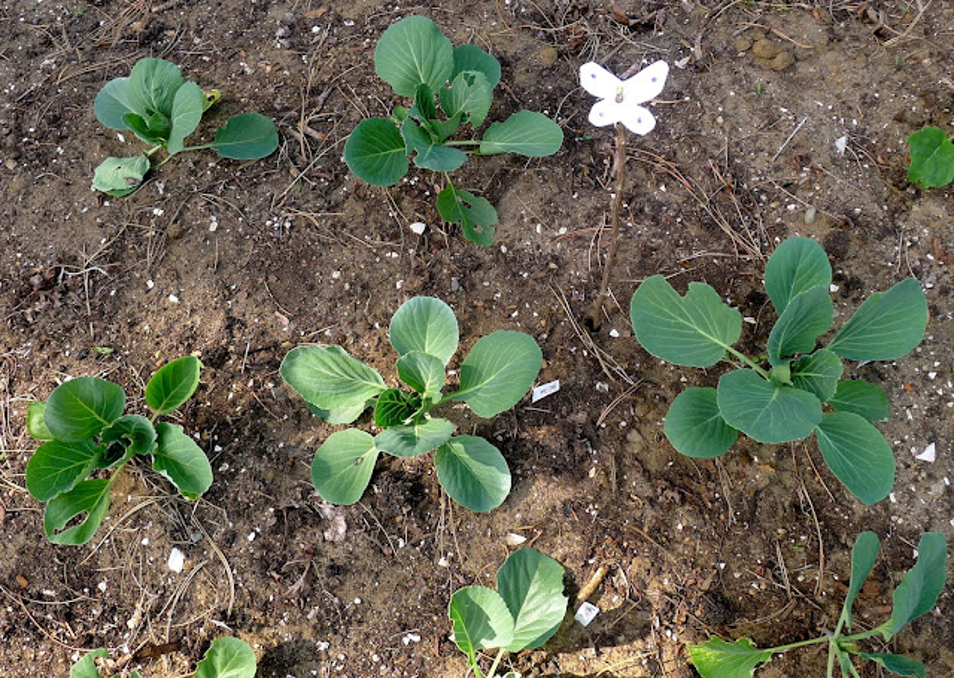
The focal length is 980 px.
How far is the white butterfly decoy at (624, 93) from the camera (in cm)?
71.7
